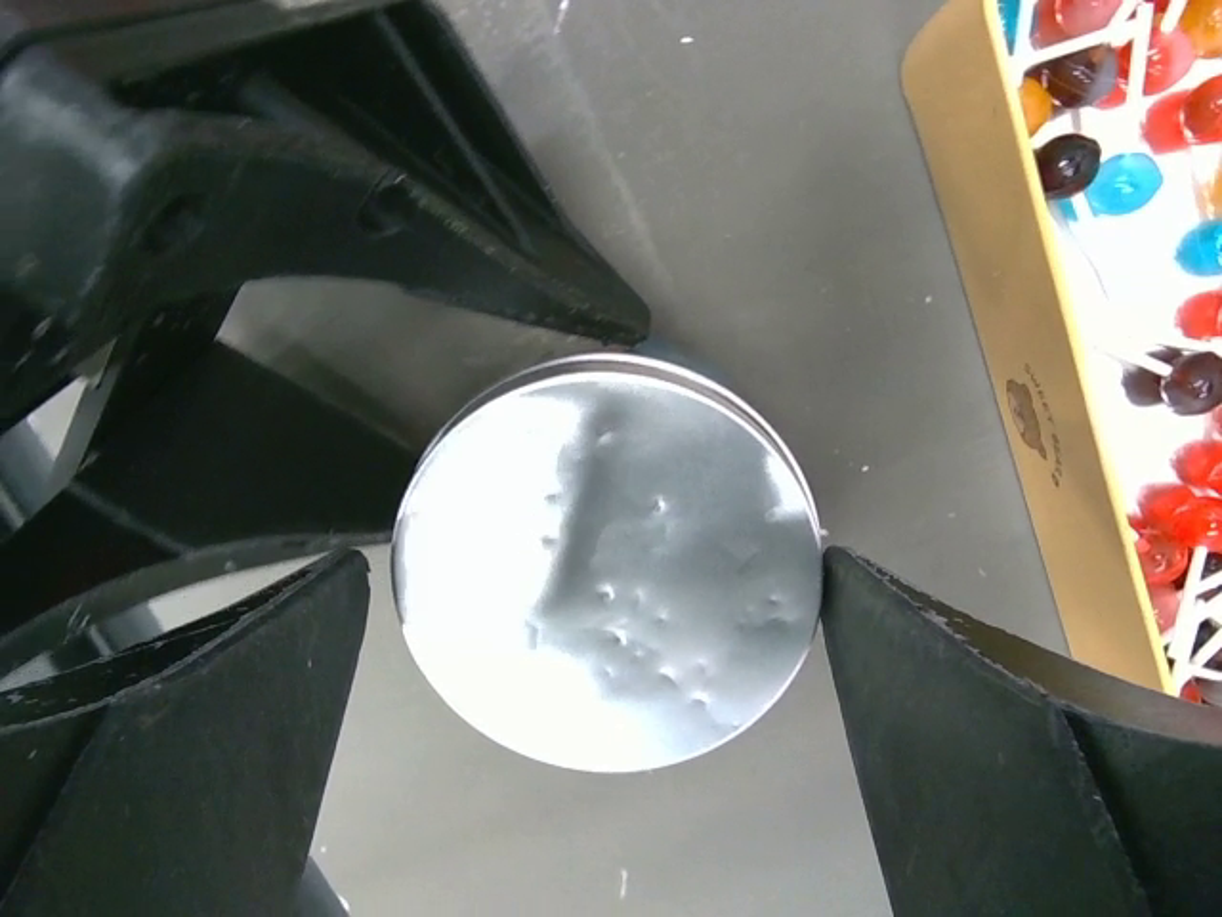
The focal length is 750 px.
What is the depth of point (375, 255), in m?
0.10
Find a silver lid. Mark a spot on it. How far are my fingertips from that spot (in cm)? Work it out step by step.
Where the fingertips would meet: at (592, 566), depth ≈ 14.9 cm
Silver lid: at (608, 558), depth ≈ 13.9 cm
Forward = object depth − fingertip depth = 13.9 − 14.9 = -1.0 cm
Right of the fingertips ≈ 0.3 cm
Down from the fingertips ≈ -0.3 cm
Total distance = √(forward² + right² + down²) = √((-1.0)² + 0.3² + (-0.3)²) = 1.1 cm
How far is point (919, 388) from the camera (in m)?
0.19
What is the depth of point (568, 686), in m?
0.15
